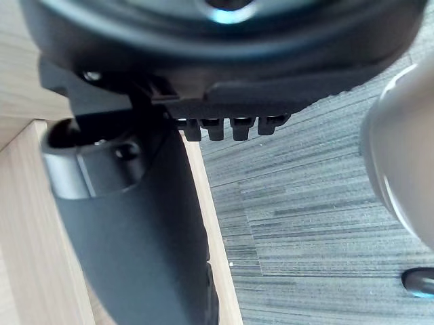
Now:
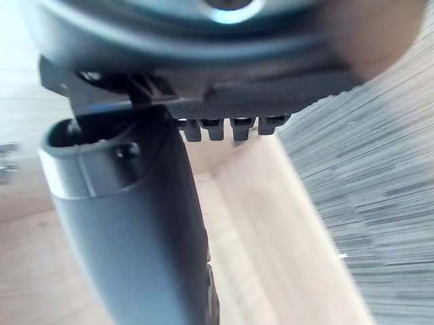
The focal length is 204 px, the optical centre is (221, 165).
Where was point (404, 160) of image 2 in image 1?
[292, 187]
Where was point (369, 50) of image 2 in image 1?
on the gripper
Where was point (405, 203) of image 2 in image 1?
[286, 224]
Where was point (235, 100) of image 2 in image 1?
on the gripper
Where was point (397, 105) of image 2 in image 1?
[297, 140]
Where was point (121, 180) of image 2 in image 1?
on the gripper
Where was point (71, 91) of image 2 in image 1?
on the gripper
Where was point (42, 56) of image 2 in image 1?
on the gripper
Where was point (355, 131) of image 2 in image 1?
[262, 153]
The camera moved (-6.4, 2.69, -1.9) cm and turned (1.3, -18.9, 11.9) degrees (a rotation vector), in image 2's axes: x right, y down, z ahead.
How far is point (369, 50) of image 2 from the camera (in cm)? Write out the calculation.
Same point in image 1: it moves with the camera, so can't triangulate
Estimated depth ≈ 4.9 cm
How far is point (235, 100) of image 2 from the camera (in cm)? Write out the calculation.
Same point in image 1: it moves with the camera, so can't triangulate
Estimated depth ≈ 6.2 cm
